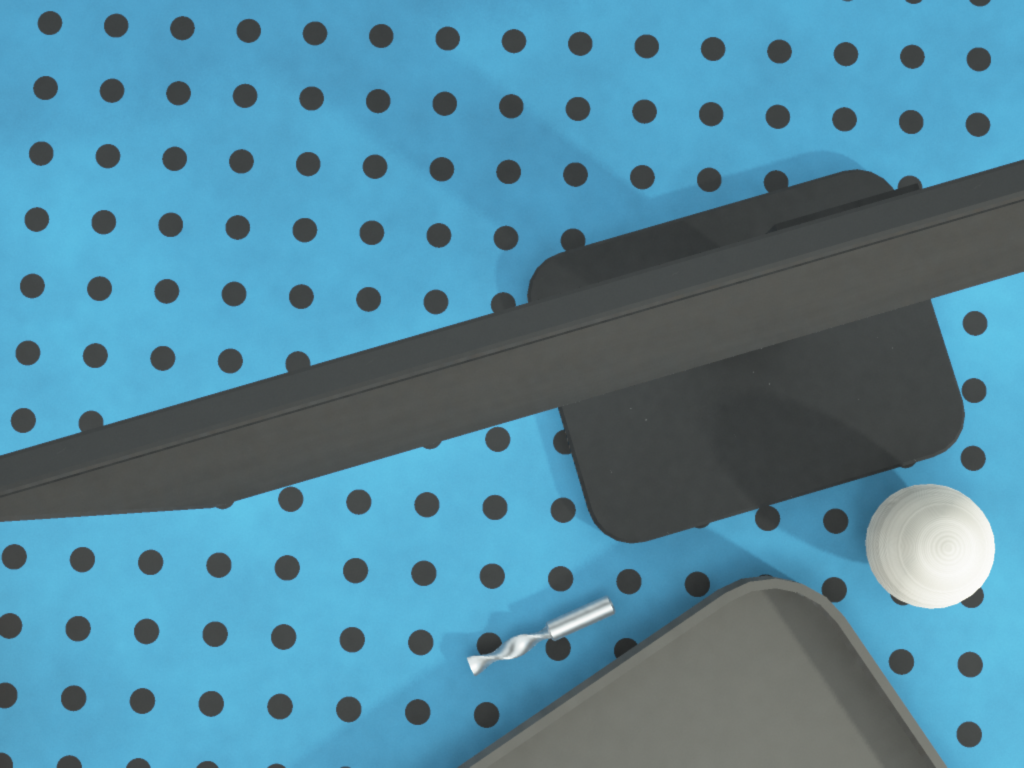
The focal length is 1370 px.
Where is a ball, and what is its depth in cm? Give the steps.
Pixel: (930, 546)
Edges: (884, 501), (974, 591)
Size in the image = √((974 - 884)² + (591 - 501)²) = 127 px
Actual size ≈ 6.4 cm
Depth = focal length · actual size / size in the image = 1370 · 6.4 / 127 = 69.0 cm
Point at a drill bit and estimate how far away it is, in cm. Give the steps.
Pixel: (549, 632)
Edges: (471, 666), (612, 604)
Size in the image = √((612 - 471)² + (666 - 604)²) = 154 px
Actual size ≈ 8.5 cm
Depth = focal length · actual size / size in the image = 1370 · 8.5 / 154 = 75.6 cm
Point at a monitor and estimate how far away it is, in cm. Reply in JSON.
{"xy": [610, 343], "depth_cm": 38.4}
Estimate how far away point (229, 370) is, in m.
0.78
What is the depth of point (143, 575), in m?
0.77
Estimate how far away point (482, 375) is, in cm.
36.7
